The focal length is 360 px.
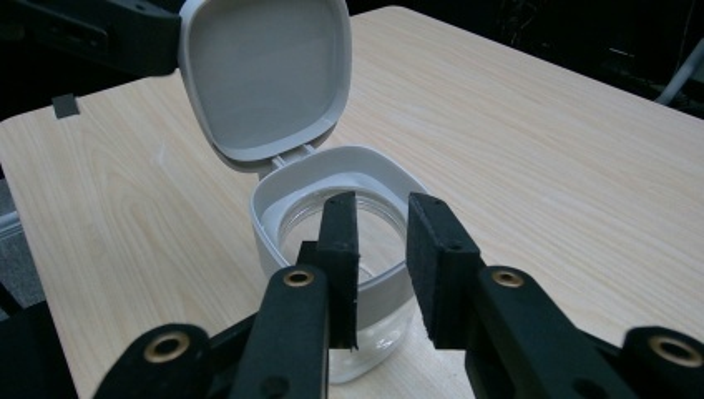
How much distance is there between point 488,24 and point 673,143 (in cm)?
125.0

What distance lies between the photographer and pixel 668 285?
0.829 feet

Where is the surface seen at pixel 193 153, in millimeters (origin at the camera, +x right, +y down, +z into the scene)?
(-148, -42, 336)

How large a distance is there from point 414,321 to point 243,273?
0.12 meters

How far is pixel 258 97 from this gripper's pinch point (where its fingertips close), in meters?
0.09

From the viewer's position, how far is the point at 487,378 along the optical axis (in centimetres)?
6.4

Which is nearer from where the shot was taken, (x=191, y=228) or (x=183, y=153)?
(x=191, y=228)

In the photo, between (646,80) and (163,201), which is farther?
(646,80)

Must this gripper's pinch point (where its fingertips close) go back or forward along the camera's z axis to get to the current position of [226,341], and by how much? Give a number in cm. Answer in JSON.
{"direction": "back", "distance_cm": 4.8}

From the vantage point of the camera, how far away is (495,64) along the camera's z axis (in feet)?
1.60

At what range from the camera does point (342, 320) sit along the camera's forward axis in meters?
0.07

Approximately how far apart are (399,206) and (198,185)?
202mm

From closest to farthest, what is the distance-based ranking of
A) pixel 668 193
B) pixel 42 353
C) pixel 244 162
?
pixel 244 162
pixel 42 353
pixel 668 193

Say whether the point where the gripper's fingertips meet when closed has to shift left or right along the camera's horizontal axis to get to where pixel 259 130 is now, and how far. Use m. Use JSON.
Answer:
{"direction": "left", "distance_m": 0.052}

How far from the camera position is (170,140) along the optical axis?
13.78 inches

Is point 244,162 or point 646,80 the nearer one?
point 244,162

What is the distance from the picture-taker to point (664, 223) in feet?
0.96

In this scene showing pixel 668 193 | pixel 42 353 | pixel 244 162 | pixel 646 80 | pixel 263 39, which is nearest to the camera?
pixel 263 39

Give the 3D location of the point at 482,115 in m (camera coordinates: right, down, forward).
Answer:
(0.144, -0.092, 0.397)

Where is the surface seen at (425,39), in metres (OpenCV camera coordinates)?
(0.111, -0.238, 0.535)

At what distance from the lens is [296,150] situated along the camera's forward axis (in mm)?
185

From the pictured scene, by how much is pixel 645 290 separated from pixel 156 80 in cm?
51.5

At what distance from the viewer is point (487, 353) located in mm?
66

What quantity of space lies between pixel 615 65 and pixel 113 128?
2158 mm

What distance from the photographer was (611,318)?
9.19 inches

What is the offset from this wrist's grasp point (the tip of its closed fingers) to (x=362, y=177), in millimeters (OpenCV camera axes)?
(-3, -18, 77)

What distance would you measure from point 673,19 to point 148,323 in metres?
2.07
